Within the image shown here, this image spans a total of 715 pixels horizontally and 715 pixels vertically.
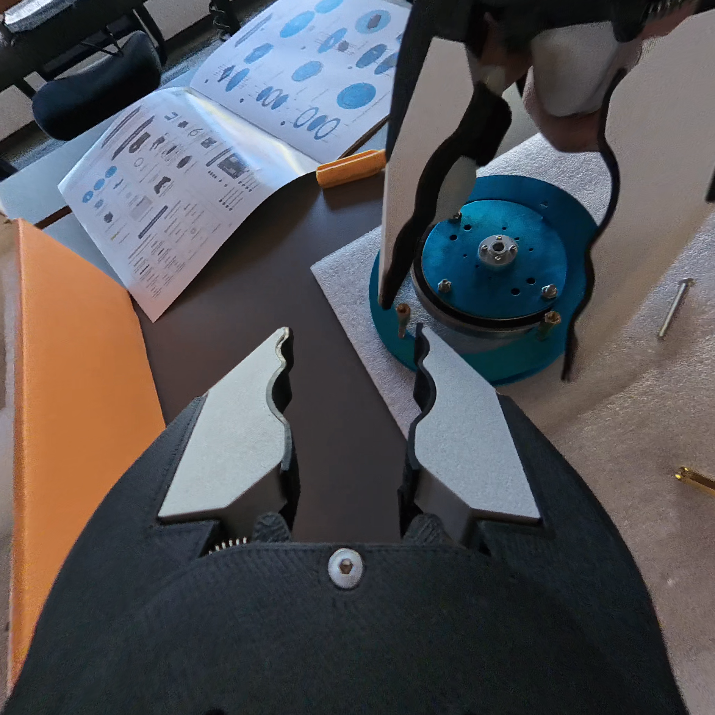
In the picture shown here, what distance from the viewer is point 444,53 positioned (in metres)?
0.105

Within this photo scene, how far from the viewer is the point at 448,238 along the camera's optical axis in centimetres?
18.0

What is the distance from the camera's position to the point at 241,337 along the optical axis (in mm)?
225

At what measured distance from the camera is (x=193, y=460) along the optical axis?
73mm

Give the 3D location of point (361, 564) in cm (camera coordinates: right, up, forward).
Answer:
(0.1, -3.5, 5.1)

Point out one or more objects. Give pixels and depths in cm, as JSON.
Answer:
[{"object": "blue disc assembly", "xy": [492, 267], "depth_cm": 16.5}, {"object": "long silver screw", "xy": [675, 307], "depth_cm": 15.5}, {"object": "orange handle", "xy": [350, 173], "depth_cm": 25.2}, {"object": "white foam sheet", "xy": [582, 425], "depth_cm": 15.0}, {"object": "orange box", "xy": [71, 366], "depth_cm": 16.5}, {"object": "dark table", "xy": [295, 284], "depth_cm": 23.2}]

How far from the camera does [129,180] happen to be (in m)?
0.316

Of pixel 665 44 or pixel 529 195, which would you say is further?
pixel 529 195

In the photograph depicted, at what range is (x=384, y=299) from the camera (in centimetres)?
15.8

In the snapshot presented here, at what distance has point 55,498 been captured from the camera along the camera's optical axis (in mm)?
121

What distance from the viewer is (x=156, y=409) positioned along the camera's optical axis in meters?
0.211

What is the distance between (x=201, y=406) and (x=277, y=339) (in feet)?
0.134

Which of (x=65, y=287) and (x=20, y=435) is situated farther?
(x=65, y=287)

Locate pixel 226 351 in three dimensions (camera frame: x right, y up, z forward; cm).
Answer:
(-9.6, 0.5, 22.4)

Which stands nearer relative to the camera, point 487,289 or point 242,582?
point 242,582

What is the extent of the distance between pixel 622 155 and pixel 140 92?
166.5cm

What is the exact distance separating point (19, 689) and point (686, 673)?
7.60 inches

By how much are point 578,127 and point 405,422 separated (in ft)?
0.507
